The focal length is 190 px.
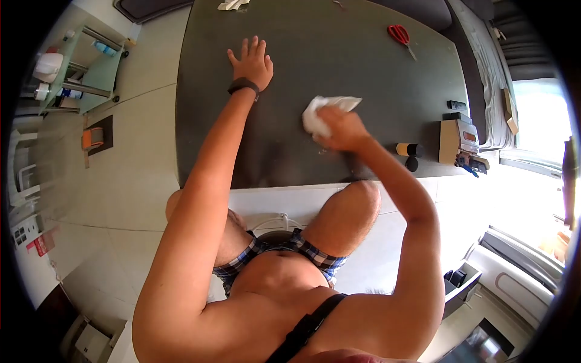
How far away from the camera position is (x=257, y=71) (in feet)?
1.28

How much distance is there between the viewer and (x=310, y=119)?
1.410 ft

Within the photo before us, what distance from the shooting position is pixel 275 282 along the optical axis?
1.343ft

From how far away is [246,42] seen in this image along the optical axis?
38.9 cm

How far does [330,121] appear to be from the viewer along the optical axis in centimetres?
41.7

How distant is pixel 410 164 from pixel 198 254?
618 millimetres

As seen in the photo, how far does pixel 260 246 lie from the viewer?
61.0cm

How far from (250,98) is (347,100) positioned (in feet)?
0.85

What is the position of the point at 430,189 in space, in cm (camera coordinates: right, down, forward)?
(96.8, 4.9, 103.0)

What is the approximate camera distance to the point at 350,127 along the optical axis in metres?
0.41

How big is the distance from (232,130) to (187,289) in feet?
0.89

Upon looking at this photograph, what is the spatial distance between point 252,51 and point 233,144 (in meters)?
0.28

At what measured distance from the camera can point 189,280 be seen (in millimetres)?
181

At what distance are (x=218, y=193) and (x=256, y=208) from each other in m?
0.66

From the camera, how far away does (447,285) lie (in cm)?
97.6

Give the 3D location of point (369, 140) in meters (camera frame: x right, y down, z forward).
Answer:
(0.183, -0.100, 0.403)

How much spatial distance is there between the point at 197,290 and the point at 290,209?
0.70 metres

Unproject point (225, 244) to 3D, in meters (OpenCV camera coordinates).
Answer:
(-0.178, 0.167, 0.460)
